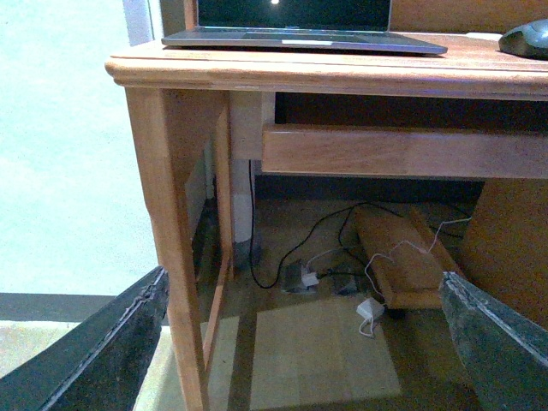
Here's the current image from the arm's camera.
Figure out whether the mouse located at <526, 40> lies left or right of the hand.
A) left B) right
B)
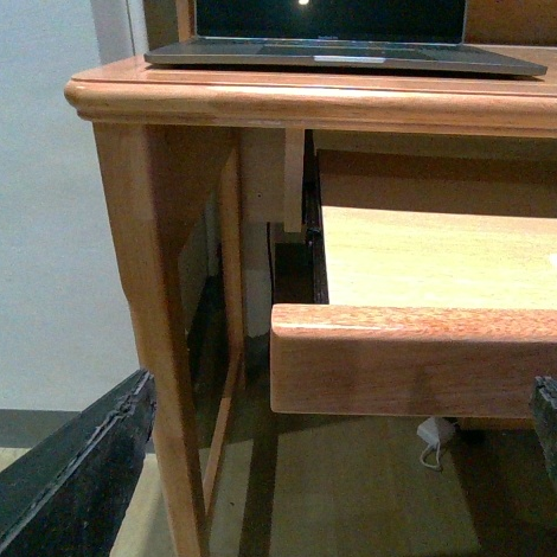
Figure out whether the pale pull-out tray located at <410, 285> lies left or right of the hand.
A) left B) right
B)
